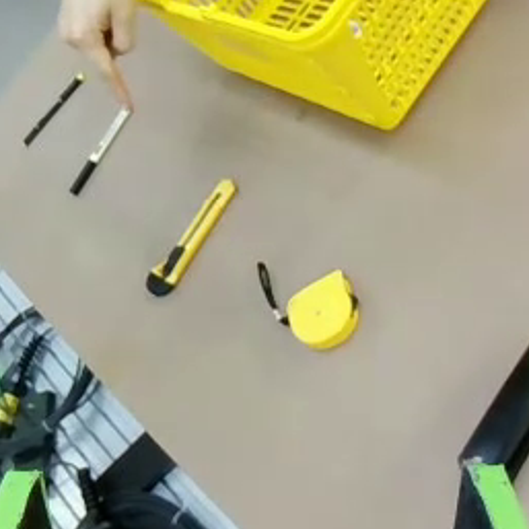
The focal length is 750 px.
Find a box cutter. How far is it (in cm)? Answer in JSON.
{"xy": [192, 239], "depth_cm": 78.0}
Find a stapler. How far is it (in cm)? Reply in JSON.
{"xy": [521, 402], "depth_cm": 49.7}
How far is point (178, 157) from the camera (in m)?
0.864
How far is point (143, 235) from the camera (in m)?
0.836
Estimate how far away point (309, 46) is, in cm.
56.0
